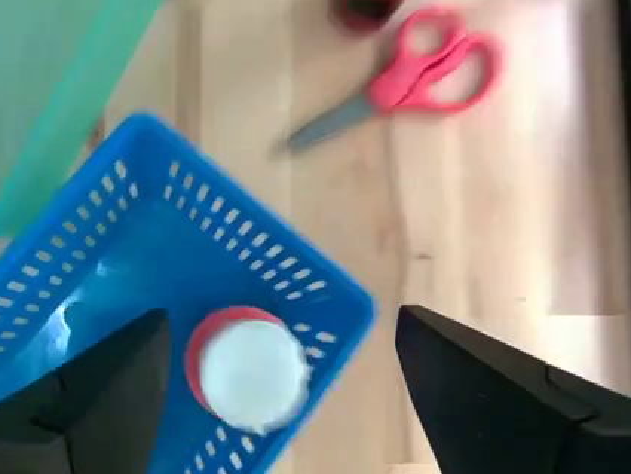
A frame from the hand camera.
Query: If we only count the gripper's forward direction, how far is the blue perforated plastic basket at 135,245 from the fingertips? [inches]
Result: about 4.3 inches
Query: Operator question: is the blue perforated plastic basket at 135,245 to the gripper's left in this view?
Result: yes
